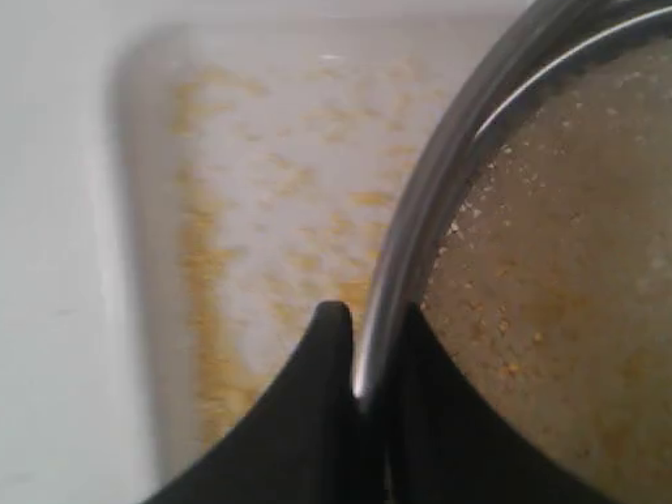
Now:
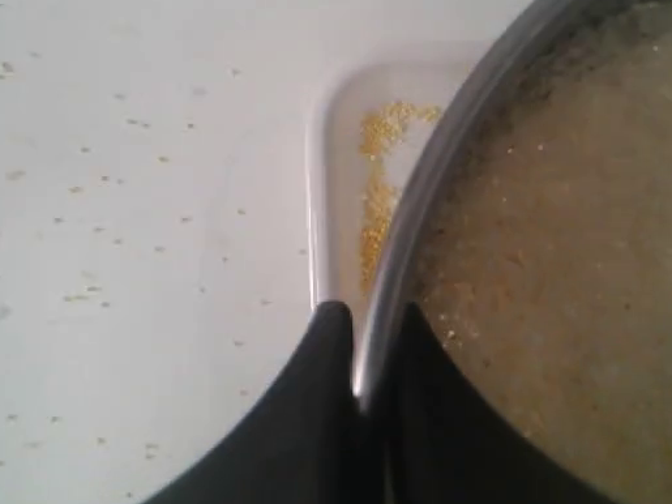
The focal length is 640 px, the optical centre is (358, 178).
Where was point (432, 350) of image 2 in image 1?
on the gripper
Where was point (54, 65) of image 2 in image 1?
out of view
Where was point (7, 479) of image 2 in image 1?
out of view
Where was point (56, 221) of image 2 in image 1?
out of view
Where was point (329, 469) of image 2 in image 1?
on the gripper
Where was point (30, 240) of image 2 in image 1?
out of view
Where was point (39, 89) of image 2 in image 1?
out of view
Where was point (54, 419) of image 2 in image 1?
out of view
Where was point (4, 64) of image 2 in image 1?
out of view
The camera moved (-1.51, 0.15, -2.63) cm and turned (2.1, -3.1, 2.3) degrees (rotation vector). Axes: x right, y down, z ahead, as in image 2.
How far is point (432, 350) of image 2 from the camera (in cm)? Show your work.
Same point in image 1: it moves with the camera, so can't triangulate
Depth ≈ 9.7 cm
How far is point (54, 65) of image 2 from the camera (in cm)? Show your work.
Same point in image 1: out of view, so can't triangulate
Depth ≈ 21.1 cm
